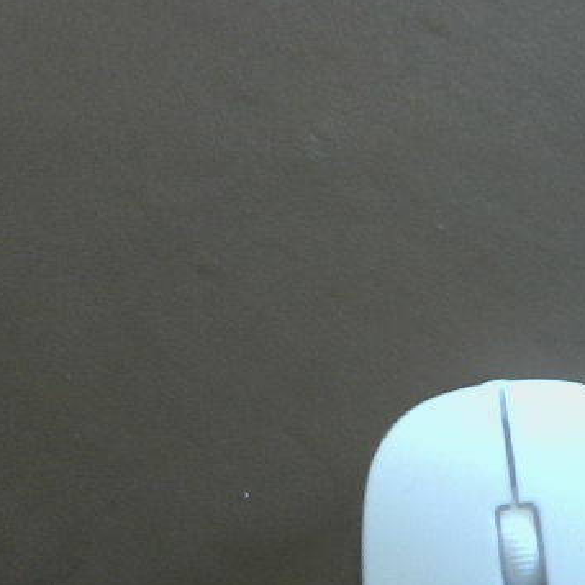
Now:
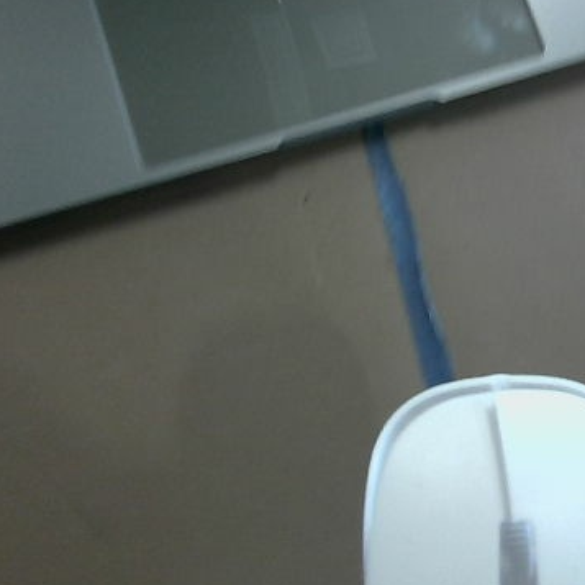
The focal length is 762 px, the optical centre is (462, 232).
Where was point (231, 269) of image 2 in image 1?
out of view
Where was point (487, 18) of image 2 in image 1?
out of view
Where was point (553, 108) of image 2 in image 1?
out of view
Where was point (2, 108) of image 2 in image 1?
out of view
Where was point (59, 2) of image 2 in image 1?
out of view
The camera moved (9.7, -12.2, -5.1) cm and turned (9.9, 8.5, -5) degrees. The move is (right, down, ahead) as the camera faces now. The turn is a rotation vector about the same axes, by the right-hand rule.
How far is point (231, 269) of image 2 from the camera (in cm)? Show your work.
In image 1: out of view, so can't triangulate
Estimated depth ≈ 23.5 cm
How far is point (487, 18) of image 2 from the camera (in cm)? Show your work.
In image 1: out of view, so can't triangulate
Estimated depth ≈ 26.1 cm
